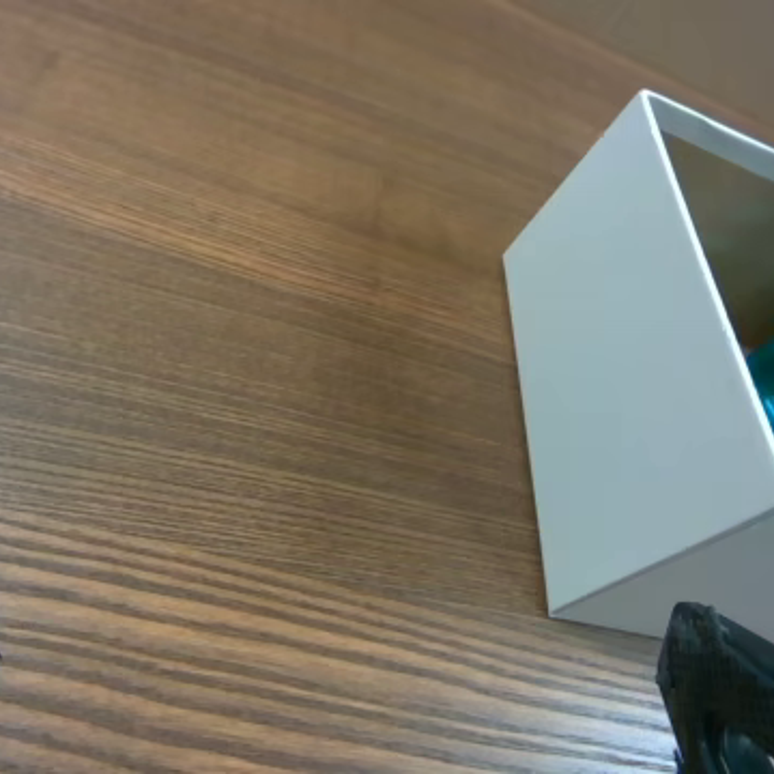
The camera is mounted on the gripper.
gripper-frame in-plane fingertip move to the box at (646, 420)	right 10cm; down 4cm
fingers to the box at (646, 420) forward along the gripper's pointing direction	13cm
